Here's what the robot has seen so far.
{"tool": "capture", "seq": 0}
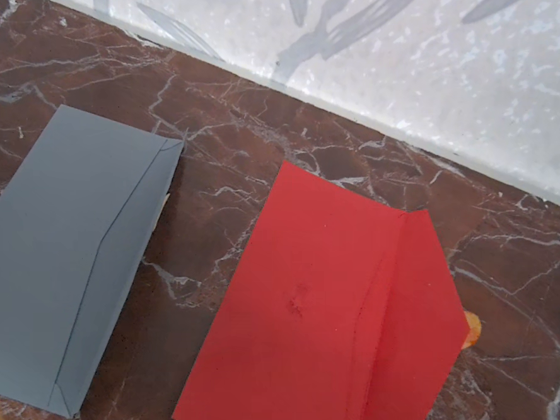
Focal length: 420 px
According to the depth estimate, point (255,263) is 310 mm from the camera.
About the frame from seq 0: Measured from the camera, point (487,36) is 404 mm away.
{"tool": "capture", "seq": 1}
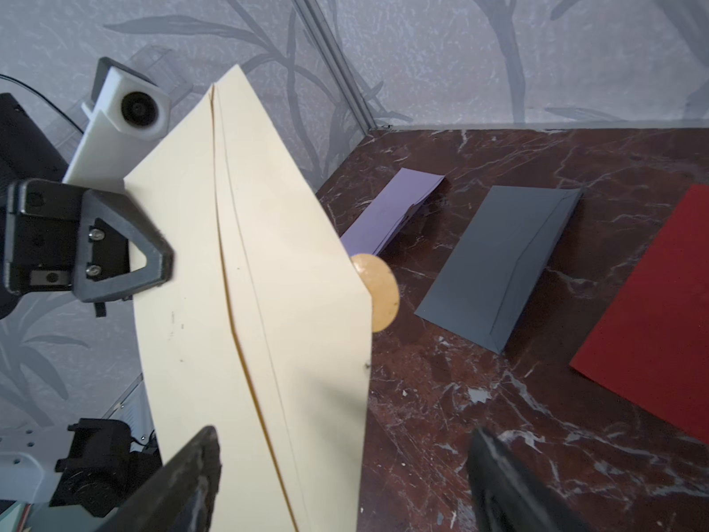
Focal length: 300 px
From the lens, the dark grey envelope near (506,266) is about 369 mm away.
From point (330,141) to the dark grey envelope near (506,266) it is 564 mm.
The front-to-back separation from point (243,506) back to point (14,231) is 28 mm.
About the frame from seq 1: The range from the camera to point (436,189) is 515 mm.
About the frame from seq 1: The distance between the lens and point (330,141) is 775 mm.
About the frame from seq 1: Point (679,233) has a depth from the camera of 300 mm.
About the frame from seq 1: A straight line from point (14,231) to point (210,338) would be 135 mm long.
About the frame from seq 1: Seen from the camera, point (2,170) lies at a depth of 197 mm.
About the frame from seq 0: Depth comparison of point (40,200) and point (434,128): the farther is point (434,128).
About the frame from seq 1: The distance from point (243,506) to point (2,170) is 264 mm.
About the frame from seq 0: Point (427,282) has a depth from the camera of 315 mm.
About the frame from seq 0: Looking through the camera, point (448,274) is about 311 mm away.
